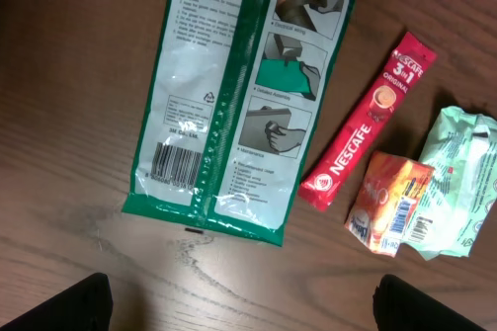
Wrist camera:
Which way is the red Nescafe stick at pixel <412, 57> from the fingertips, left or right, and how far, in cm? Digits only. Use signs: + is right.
+13.6
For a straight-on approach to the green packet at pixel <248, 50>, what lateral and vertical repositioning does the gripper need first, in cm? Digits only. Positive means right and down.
+0.6, -5.2
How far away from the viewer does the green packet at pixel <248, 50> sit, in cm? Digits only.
23.7
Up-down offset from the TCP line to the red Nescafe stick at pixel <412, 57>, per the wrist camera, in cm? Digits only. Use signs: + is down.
-4.7
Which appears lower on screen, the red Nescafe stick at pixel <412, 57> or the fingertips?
the fingertips
